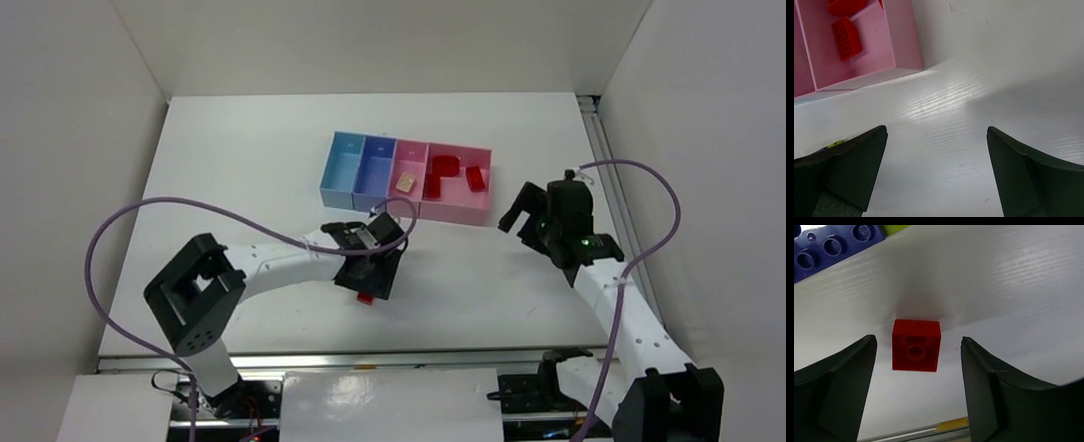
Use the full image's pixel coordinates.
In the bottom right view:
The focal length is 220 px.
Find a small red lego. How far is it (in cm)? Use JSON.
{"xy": [917, 345], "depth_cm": 14.5}
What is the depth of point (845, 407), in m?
0.097
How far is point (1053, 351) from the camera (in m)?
0.175
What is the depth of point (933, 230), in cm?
13.0
